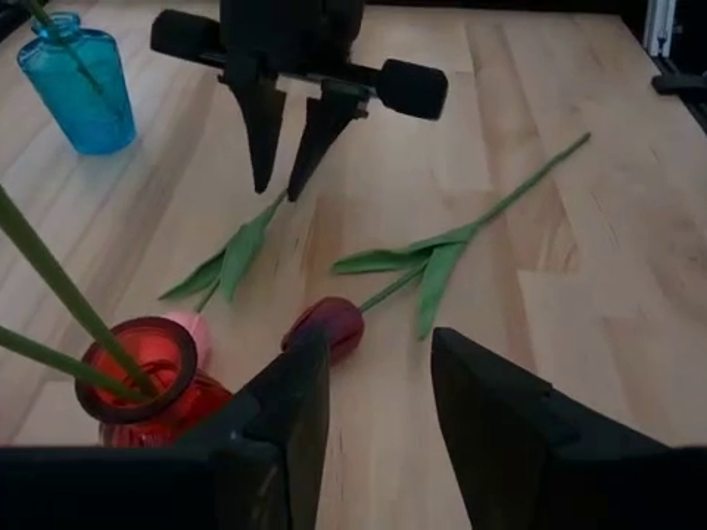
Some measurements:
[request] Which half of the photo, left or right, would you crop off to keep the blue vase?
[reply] right
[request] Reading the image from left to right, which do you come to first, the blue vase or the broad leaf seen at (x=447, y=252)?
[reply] the blue vase
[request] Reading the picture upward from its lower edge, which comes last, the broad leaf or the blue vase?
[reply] the blue vase
